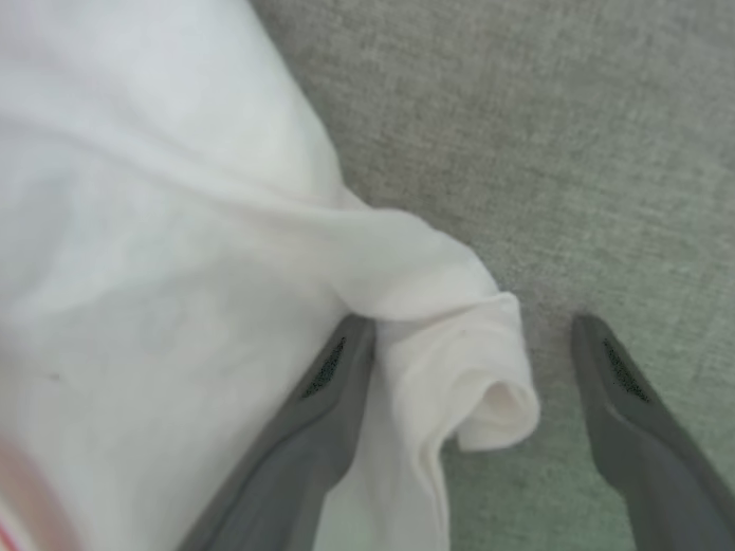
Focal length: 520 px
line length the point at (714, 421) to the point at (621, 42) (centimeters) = 8
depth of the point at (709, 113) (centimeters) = 8
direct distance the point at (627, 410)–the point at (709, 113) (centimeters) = 5
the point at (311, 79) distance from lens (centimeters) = 8
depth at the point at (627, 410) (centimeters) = 7
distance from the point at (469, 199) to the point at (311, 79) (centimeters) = 3
